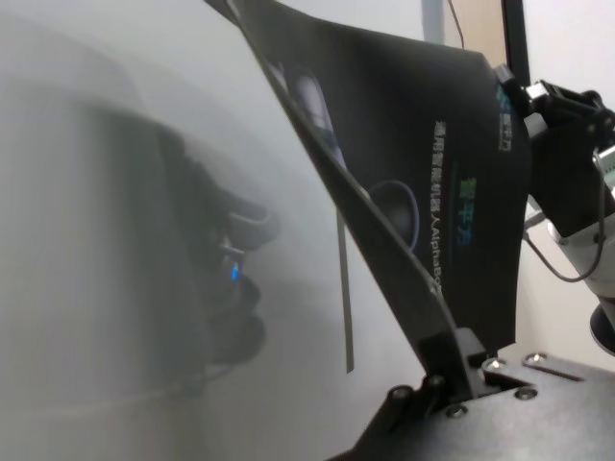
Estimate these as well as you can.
Question: How far is the spot at pixel (482, 44) from where the picture was taken (m)? Return JSON.
Answer: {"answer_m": 1.8}

Question: is the spot at pixel (543, 20) closer than 4 meters to the camera
Return JSON.
Answer: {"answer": true}

Question: Give the depth of the spot at pixel (515, 41) relative to the camera. Measure in m. Return JSON.
Answer: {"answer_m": 1.8}

Question: Next, the distance between the spot at pixel (515, 41) and the spot at pixel (543, 20). Measure in m. Return JSON.
Answer: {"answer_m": 0.1}

Question: Estimate the real-world distance between the spot at pixel (599, 38) and the spot at pixel (482, 44). Measure in m. Return JSON.
Answer: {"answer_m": 0.3}

Question: What's the depth of the spot at pixel (520, 45) in this frame (m)? Return JSON.
Answer: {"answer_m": 1.8}

Question: please estimate depth for the spot at pixel (599, 38)
Measure in m. Return JSON.
Answer: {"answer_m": 1.7}

